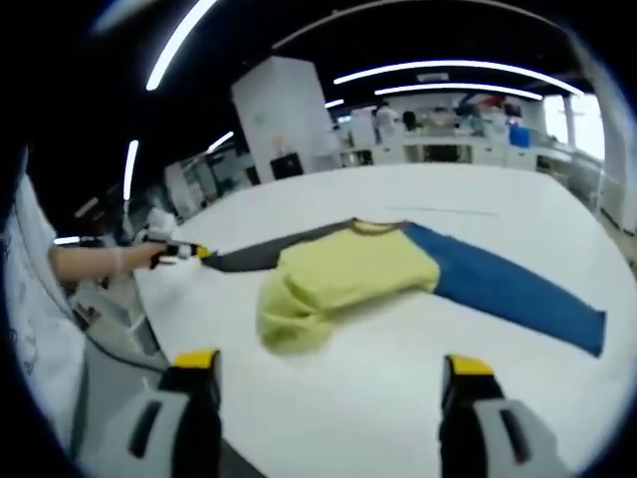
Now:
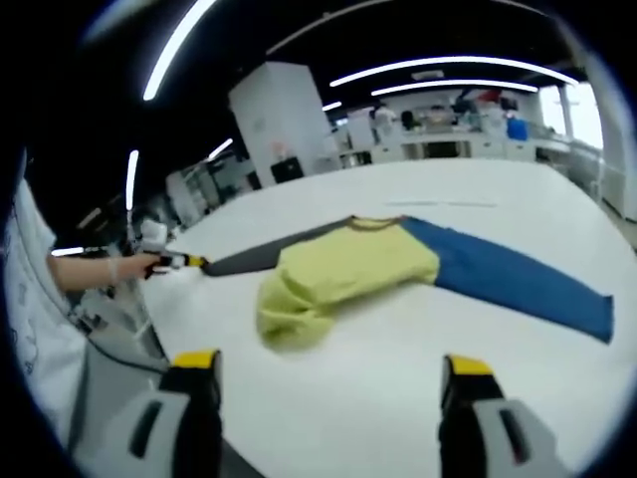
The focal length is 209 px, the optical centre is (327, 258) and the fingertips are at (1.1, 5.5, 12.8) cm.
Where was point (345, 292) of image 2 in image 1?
[348, 298]
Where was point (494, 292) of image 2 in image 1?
[492, 303]
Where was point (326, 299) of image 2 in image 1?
[329, 304]
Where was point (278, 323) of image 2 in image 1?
[280, 326]
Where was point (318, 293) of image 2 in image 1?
[321, 298]
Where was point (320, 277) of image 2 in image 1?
[323, 282]
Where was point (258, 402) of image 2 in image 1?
[259, 404]
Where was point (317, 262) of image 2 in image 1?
[319, 266]
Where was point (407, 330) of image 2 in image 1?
[408, 337]
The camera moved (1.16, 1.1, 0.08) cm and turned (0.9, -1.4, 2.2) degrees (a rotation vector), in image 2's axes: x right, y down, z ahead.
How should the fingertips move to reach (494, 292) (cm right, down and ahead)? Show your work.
In image 1: (492, 303)
Lens distortion: too large to triangulate
Estimated depth ≈ 19.6 cm
Right of the camera ≈ 20.6 cm
Down from the camera ≈ 4.2 cm
Offset = (right, down, depth) − fingertips = (20.6, 4.2, 19.6) − (1.1, 5.5, 12.8) = (19.5, -1.3, 6.8) cm
Between the fingers? no
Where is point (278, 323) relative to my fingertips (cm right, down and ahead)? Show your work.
In image 1: (280, 326)
Lens distortion: small
Corrected for the turn = (280, 326) rotated by (-0.9, 1.4, -2.2) degrees = (288, 331)
Shift in x = 288 − 278 = 10 px
Pixels from centre = 288 − 327 = -39 px
Depth = (focal length × move right − pixels from centre × move ahead) ÷ shift = (209 × 1.16 − (-39) × 0.08) ÷ 10 = (242.44 − (-3.12)) ÷ 10 = 245.56 ÷ 10 = 24.6 cm
Right of the camera ≈ -6.1 cm
Down from the camera ≈ 8.0 cm
Offset = (right, down, depth) − fingertips = (-6.1, 8.0, 24.6) − (1.1, 5.5, 12.8) = (-7.2, 2.5, 11.8) cm
Between the fingers? no
